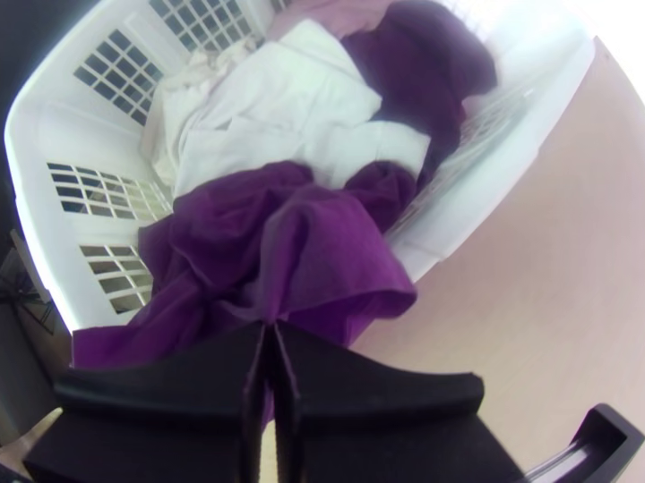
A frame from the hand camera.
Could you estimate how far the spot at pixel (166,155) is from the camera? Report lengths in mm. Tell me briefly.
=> In this image, the depth of the spot at pixel (166,155) is roughly 382 millimetres.
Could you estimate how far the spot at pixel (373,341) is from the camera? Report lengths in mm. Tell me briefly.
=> In this image, the depth of the spot at pixel (373,341) is roughly 170 millimetres.
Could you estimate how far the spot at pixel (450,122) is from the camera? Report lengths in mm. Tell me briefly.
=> In this image, the depth of the spot at pixel (450,122) is roughly 319 millimetres.
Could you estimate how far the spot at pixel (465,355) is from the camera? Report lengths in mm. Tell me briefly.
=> In this image, the depth of the spot at pixel (465,355) is roughly 168 millimetres.
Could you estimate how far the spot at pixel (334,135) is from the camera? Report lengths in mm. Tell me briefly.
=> In this image, the depth of the spot at pixel (334,135) is roughly 350 millimetres.
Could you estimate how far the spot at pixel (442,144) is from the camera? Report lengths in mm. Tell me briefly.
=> In this image, the depth of the spot at pixel (442,144) is roughly 316 millimetres.
